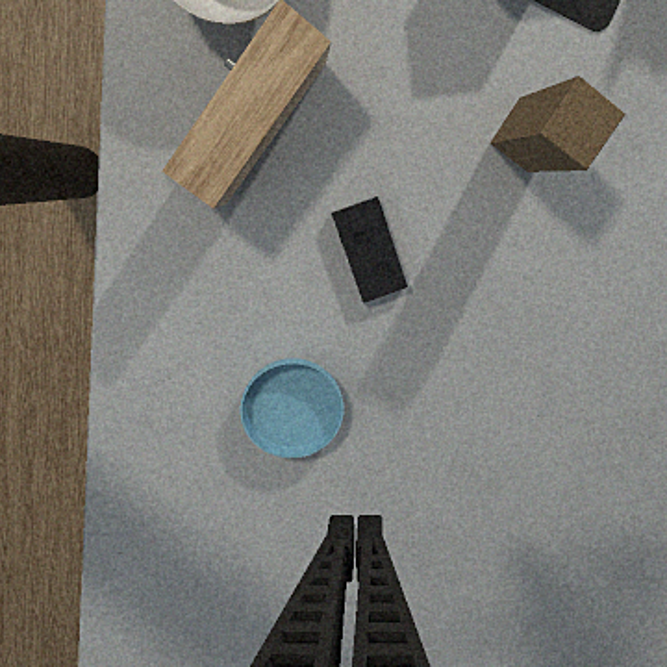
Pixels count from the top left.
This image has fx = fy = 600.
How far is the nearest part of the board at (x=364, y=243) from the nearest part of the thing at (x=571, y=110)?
Approximately 9.6 cm

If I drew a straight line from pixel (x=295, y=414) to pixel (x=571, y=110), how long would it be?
Approximately 30.2 cm

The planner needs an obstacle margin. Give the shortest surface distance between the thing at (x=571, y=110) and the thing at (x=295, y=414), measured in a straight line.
Approximately 21.7 cm

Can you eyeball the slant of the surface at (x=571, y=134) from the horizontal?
Approximately 0°

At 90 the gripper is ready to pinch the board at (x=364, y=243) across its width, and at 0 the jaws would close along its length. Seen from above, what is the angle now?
Approximately 72°

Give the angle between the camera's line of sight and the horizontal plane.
Approximately 75°

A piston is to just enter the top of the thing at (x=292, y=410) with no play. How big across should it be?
Approximately 7.8 cm

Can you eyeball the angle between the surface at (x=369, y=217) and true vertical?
Approximately 90°

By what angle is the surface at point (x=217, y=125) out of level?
Approximately 0°

